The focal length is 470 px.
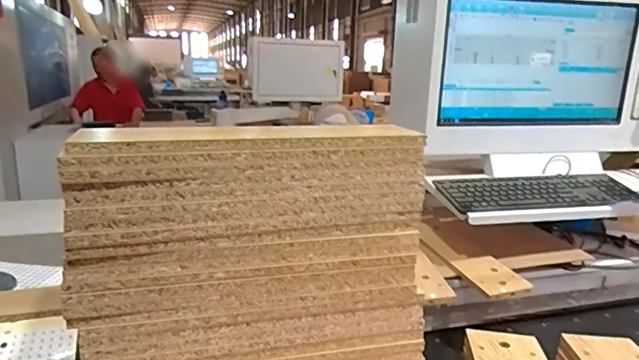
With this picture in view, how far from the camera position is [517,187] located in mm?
979

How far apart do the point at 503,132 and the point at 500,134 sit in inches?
0.48

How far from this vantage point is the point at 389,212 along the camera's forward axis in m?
0.524

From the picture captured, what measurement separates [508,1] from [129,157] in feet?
2.845

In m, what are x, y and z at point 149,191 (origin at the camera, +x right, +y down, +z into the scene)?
(-0.163, 0.011, 0.439)

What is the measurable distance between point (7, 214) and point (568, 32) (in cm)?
135.3

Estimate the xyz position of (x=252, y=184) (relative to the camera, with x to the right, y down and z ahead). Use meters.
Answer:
(-0.069, 0.004, 0.469)

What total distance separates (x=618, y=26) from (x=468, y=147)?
41.6 cm

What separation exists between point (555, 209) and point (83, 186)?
838 mm

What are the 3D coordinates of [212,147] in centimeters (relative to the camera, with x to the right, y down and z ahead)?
(-10.6, -3.2, 45.5)

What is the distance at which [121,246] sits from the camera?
1.442 feet

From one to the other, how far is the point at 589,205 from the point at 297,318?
0.710m

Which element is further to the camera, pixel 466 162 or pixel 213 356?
pixel 466 162

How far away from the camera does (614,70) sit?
42.43 inches

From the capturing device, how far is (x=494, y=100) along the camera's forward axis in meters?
1.039

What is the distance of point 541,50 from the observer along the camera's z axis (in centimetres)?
102.5

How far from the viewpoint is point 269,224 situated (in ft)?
1.590

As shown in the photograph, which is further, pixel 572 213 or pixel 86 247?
pixel 572 213

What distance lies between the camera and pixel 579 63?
3.470 ft

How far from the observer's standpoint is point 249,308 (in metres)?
0.494

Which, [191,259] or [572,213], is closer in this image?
[191,259]

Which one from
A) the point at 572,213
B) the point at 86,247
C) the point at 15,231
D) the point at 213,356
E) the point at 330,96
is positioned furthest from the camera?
the point at 330,96

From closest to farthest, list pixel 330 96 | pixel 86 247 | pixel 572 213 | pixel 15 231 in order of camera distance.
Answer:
pixel 86 247 < pixel 572 213 < pixel 15 231 < pixel 330 96
